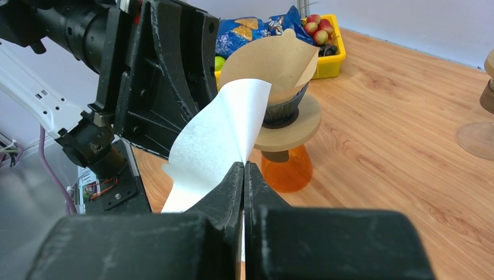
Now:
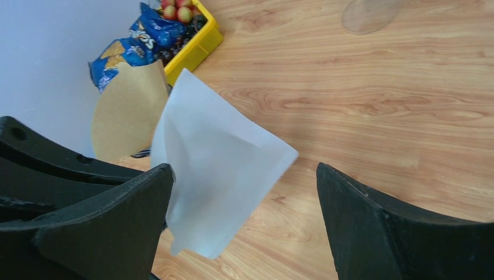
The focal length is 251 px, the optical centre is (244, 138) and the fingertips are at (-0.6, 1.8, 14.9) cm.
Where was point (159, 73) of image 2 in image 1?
[311, 57]
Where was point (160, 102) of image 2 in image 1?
[288, 79]
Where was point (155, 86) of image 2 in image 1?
[298, 64]
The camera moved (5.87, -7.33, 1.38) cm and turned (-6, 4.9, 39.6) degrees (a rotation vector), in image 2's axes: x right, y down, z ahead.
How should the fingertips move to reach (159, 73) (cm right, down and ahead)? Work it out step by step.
In image 1: (311, 57)
Lens distortion: small
With the camera's turn undone = (311, 57) rotated by (6, -4.9, -39.6) degrees = (215, 11)
Disparity in y = 11 − 73 = -62 px
Pixels from centre = 11 − 138 = -127 px
Depth = (focal length × move down − pixels from centre × move ahead) ÷ disparity = (251 × (-7.33) − (-127) × 1.38) ÷ (-62) = (-1839.83 − (-175.26)) ÷ (-62) = -1664.57 ÷ (-62) = 26.8 cm
Right of the camera = (x − centre x) × depth ÷ focal length = (159 − 244) × 26.8 ÷ 251 = -9.1 cm
Down from the camera = (y − centre y) × depth ÷ focal length = (73 − 138) × 26.8 ÷ 251 = -6.9 cm
From the fingertips = (right, down, depth) − fingertips = (-9.1, -6.9, 26.8) − (-0.6, 1.8, 14.9) = (-8.5, -8.7, 11.9) cm
Between the fingers? no
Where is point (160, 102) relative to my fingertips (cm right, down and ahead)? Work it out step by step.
In image 1: (288, 79)
Lens distortion: small
With the camera's turn undone = (288, 79) rotated by (6, -4.9, -39.6) degrees = (211, 45)
Disparity in y = 45 − 102 = -57 px
Pixels from centre = 45 − 138 = -93 px
Depth = (focal length × move down − pixels from centre × move ahead) ÷ disparity = (251 × (-7.33) − (-93) × 1.38) ÷ (-57) = (-1839.83 − (-128.34)) ÷ (-57) = -1711.49 ÷ (-57) = 30.0 cm
Right of the camera = (x − centre x) × depth ÷ focal length = (160 − 244) × 30.0 ÷ 251 = -10.0 cm
Down from the camera = (y − centre y) × depth ÷ focal length = (102 − 138) × 30.0 ÷ 251 = -4.3 cm
From the fingertips = (right, down, depth) − fingertips = (-10.0, -4.3, 30.0) − (-0.6, 1.8, 14.9) = (-9.4, -6.1, 15.1) cm
Between the fingers? no
